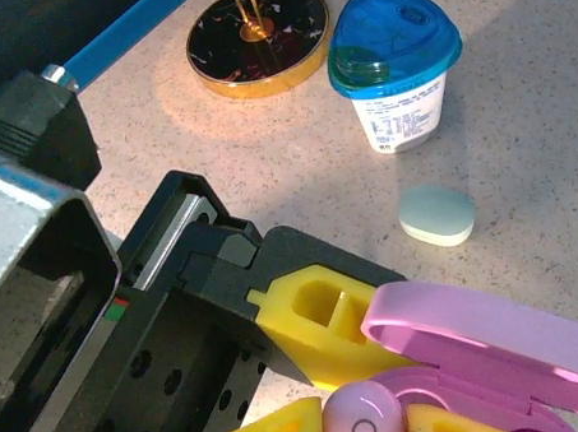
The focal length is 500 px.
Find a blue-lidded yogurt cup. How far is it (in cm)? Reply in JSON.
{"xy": [394, 47], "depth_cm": 35.5}
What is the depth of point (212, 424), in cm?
14.5
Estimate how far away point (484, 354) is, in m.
0.112
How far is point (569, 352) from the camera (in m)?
0.078
